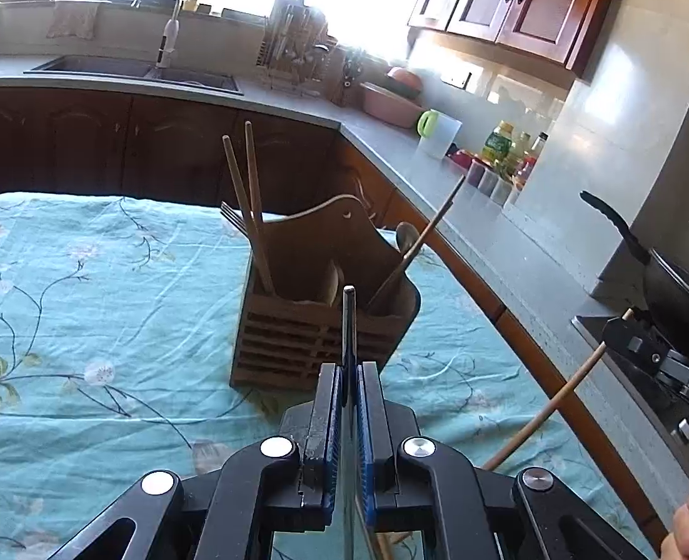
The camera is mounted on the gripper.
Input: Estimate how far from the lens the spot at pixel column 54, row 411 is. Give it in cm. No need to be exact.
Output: roughly 25 cm
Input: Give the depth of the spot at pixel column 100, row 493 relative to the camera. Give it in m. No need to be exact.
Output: roughly 0.21 m
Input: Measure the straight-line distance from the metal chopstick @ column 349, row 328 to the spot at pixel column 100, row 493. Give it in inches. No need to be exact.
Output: roughly 10 in
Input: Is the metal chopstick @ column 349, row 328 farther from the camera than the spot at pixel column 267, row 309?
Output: nope
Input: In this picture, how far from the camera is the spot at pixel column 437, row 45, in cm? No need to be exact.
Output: roughly 166 cm
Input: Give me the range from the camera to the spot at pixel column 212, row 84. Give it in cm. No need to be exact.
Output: roughly 118 cm
